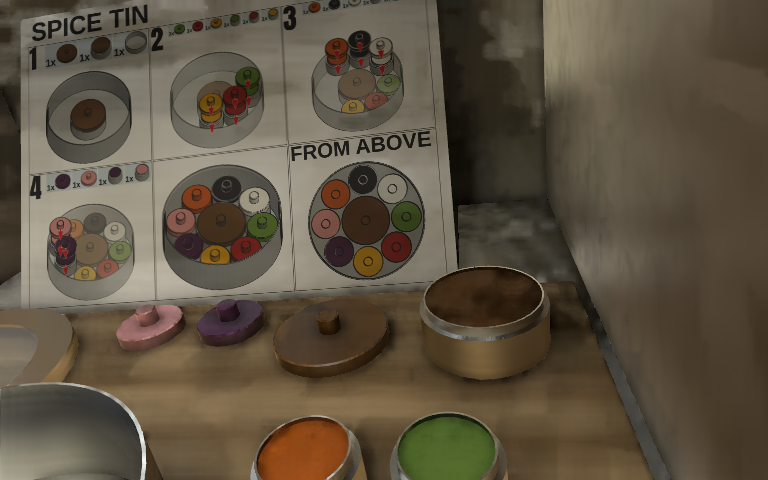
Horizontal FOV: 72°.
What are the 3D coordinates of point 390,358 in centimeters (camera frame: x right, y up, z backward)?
(0.4, -8.0, -36.0)

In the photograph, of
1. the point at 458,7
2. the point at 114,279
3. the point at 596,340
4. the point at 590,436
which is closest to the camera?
the point at 590,436

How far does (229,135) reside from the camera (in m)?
0.491

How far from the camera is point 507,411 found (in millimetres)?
300

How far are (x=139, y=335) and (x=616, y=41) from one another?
38.8 cm

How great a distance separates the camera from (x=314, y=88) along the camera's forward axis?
18.92 inches

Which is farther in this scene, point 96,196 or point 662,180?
point 96,196

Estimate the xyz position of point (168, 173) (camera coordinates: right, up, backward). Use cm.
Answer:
(-20.2, 6.2, -49.9)

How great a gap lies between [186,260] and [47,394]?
22.2cm

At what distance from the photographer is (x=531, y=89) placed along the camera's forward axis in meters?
0.566

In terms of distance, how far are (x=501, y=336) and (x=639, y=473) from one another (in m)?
0.097

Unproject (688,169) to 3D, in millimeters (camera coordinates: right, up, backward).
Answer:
(120, 28, -210)

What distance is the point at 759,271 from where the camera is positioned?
163 millimetres

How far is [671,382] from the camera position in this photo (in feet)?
0.817

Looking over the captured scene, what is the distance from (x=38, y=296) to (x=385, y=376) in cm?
37.5

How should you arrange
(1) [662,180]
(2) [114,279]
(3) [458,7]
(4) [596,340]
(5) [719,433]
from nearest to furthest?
(5) [719,433]
(1) [662,180]
(4) [596,340]
(2) [114,279]
(3) [458,7]

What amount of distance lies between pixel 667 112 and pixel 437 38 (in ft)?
0.910

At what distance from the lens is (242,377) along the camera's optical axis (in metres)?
0.365

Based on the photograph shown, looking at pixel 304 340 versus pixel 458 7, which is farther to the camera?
pixel 458 7

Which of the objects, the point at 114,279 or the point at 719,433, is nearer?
the point at 719,433

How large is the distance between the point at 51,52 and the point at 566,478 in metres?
0.587

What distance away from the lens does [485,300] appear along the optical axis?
34.1 centimetres

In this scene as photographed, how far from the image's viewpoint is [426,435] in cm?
24.5
